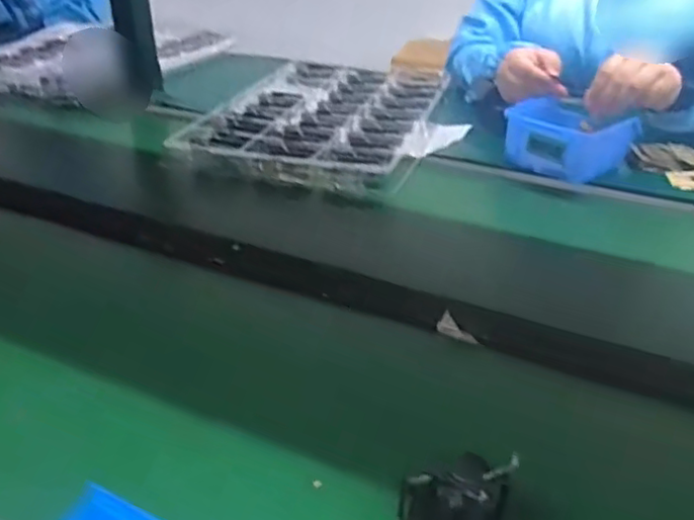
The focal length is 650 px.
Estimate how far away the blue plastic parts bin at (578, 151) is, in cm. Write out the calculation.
Edges: (504, 113), (633, 142)
Actual span ≈ 16.5 cm
Span in pixels = √((633 − 504)² + (142 − 113)²) = 132 px
Distance = focal length × actual span / span in pixels = 650 × 16.5 / 132 = 81.2 cm
